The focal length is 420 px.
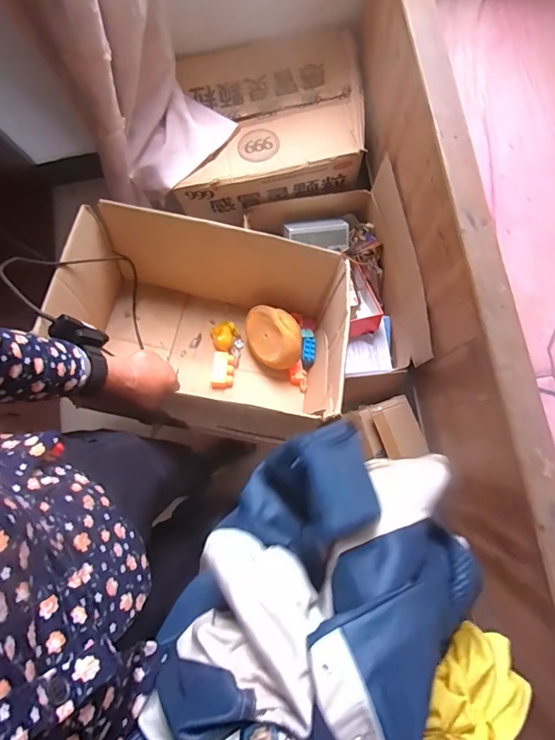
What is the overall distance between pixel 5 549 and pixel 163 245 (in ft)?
2.435

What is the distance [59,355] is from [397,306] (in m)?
0.886

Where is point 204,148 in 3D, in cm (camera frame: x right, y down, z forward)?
(-18.7, -56.9, 102.2)

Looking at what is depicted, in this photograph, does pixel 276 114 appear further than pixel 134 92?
Yes

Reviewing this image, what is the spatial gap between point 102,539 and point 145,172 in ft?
3.057

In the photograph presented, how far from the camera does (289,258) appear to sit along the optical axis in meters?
0.854

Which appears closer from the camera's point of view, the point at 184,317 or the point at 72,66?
the point at 72,66

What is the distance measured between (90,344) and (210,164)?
2.239ft

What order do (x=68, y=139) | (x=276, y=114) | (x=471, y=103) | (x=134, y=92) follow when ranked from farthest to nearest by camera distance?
(x=68, y=139)
(x=276, y=114)
(x=134, y=92)
(x=471, y=103)

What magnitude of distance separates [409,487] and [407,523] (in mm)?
40

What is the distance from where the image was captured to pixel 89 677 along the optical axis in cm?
28.7

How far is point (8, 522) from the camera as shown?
0.264m

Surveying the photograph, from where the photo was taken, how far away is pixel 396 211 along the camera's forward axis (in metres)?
1.007

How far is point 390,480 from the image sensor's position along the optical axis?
415 millimetres

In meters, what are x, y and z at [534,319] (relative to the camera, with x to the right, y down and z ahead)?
(0.460, -0.096, 0.754)

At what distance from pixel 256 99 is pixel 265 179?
0.271m

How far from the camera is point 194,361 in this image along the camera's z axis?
0.988m

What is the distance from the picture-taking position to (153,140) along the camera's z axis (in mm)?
1047

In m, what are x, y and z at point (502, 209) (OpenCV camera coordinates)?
(0.429, -0.312, 0.783)

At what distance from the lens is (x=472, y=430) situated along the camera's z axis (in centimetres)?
74.9

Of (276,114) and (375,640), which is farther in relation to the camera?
(276,114)

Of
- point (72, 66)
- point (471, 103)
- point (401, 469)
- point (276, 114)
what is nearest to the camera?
point (401, 469)

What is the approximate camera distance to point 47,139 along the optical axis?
1.454 meters
